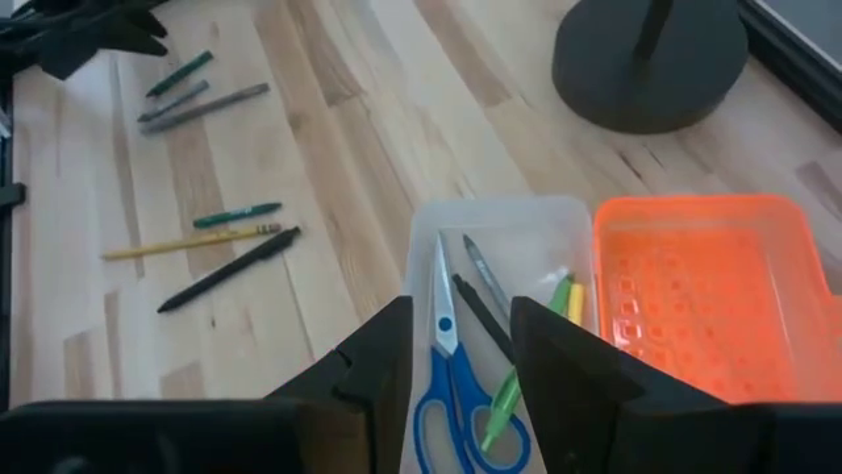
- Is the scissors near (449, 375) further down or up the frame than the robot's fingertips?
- Down.
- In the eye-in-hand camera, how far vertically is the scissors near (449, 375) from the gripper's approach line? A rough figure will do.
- Down: 14 cm.
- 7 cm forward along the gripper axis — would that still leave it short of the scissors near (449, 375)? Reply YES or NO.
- YES.
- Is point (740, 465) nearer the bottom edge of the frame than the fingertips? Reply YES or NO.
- YES.
